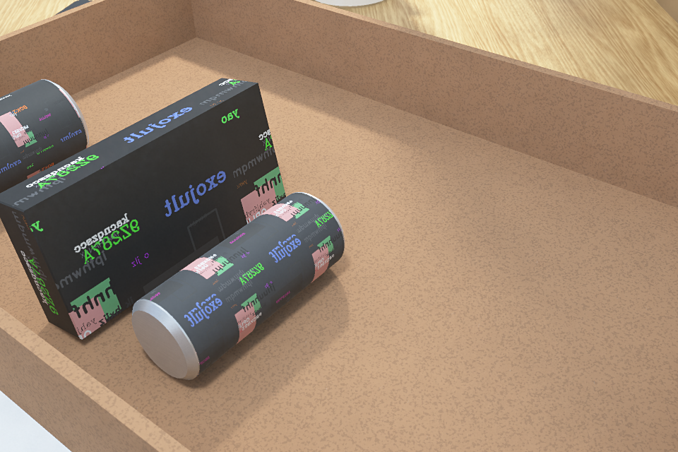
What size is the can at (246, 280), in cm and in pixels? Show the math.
True size ≈ 13.8 cm
Opposite edges: (147, 352), (336, 217)
Apparent size = sqrt((336 - 147)^2 + (352 - 217)^2) = 232 px
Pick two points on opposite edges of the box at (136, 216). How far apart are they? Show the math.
True size ≈ 18.3 cm
Opposite edges: (26, 274), (273, 145)
Apparent size = sqrt((273 - 26)^2 + (274 - 145)^2) = 279 px
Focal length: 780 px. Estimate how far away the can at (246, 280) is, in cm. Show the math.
Distance from the camera = focal length * true size / apparent size = 780 * 13.8 / 232 = 46.4 cm
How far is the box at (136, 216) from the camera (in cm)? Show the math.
Distance from the camera = focal length * true size / apparent size = 780 * 18.3 / 279 = 51.2 cm
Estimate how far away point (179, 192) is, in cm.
49.2
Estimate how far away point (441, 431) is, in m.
0.408
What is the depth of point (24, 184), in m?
0.446
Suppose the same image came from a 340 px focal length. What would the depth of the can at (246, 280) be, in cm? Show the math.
Distance from the camera = focal length * true size / apparent size = 340 * 13.8 / 232 = 20.2 cm
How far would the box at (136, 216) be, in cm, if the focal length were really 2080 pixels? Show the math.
Distance from the camera = focal length * true size / apparent size = 2080 * 18.3 / 279 = 136.4 cm
